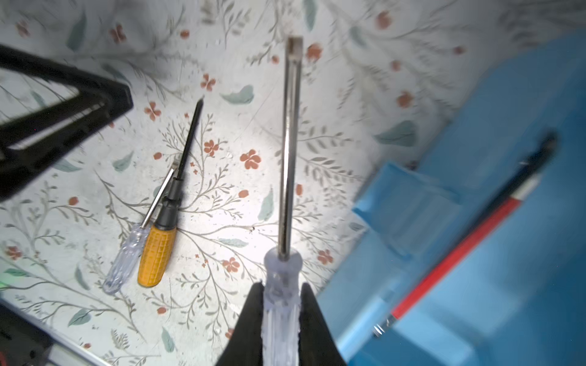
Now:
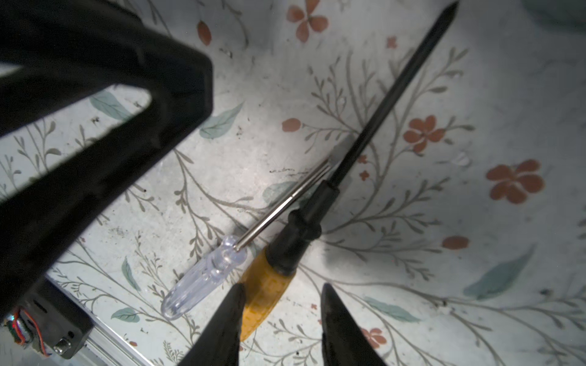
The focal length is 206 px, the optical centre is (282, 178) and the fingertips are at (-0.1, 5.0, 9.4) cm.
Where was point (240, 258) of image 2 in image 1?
[145, 232]
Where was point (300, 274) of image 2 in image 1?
[183, 236]
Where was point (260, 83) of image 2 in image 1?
[139, 139]
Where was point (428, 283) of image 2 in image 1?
[242, 219]
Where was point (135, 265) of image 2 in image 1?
[84, 268]
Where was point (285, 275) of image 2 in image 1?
[165, 230]
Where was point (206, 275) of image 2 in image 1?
[127, 249]
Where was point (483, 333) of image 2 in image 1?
[276, 239]
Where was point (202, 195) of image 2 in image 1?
[121, 204]
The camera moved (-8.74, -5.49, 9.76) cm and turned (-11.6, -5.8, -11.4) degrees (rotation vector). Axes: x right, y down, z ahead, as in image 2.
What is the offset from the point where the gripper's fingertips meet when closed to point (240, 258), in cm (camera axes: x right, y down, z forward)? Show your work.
Same point in image 1: (145, 232)
Lens distortion: small
With the camera's turn undone = (145, 232) rotated by (11.6, 5.8, 11.4) degrees = (172, 164)
Disparity in y = 164 - 258 = -94 px
Pixels from centre = 164 - 178 = -14 px
Depth = (focal length * move down - pixels from centre * move ahead) / disparity = (206 * (-5.49) - (-14) * 9.76) / (-94) = (-1130.94 - (-136.64)) / (-94) = -994.3 / (-94) = 10.6 cm
Right of the camera ≈ -2.2 cm
Down from the camera ≈ 3.9 cm
From the fingertips = (right, down, depth) - fingertips = (-2.2, 3.9, 10.6) - (-0.1, 5.0, 9.4) = (-2.1, -1.1, 1.2) cm
Between the fingers? no
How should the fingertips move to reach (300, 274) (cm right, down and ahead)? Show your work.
Same point in image 1: (183, 236)
Lens distortion: small
With the camera's turn undone = (183, 236) rotated by (11.6, 5.8, 11.4) degrees = (205, 175)
Disparity in y = 175 - 274 = -99 px
Pixels from centre = 175 - 178 = -3 px
Depth = (focal length * move down - pixels from centre * move ahead) / disparity = (206 * (-5.49) - (-3) * 9.76) / (-99) = (-1130.94 - (-29.28)) / (-99) = -1101.66 / (-99) = 11.1 cm
Right of the camera ≈ 1.0 cm
Down from the camera ≈ 4.9 cm
From the fingertips = (right, down, depth) - fingertips = (1.0, 4.9, 11.1) - (-0.1, 5.0, 9.4) = (1.1, -0.1, 1.7) cm
Between the fingers? no
